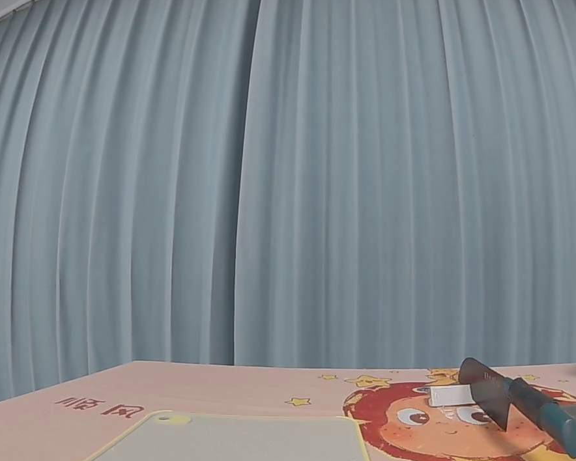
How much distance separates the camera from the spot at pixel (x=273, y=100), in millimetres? The spot at pixel (x=273, y=100) sits about 1335 mm away.
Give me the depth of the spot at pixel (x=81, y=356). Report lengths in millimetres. The depth is 1315 mm.
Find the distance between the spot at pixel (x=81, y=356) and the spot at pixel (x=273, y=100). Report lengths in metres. Best guess: 1.341 m.
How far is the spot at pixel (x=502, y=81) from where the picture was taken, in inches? About 47.0 in from the camera.
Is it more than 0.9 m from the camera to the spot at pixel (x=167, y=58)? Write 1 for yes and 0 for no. 1
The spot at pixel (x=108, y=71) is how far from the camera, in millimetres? Roughly 1552 mm.
